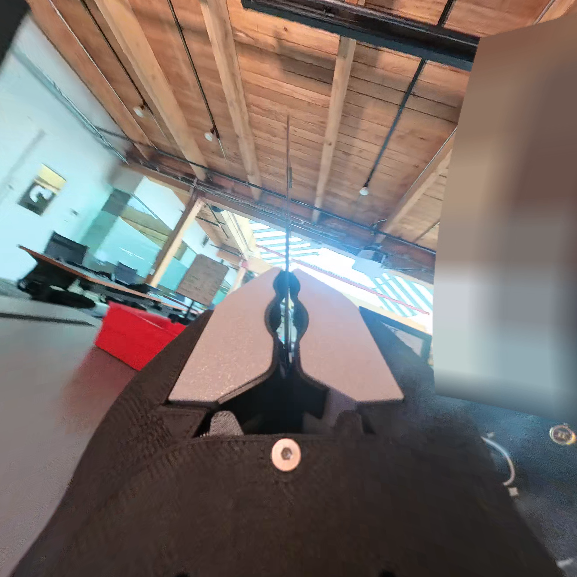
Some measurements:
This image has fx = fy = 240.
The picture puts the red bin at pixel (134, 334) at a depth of 0.54 meters.
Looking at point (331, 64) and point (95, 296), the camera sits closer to point (331, 64).
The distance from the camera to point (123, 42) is 2.68 meters.
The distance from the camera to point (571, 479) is 0.17 meters.
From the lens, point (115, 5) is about 2.45 meters away.
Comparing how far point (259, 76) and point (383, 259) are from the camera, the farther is point (383, 259).
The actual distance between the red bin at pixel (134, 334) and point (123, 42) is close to 3.85 meters.
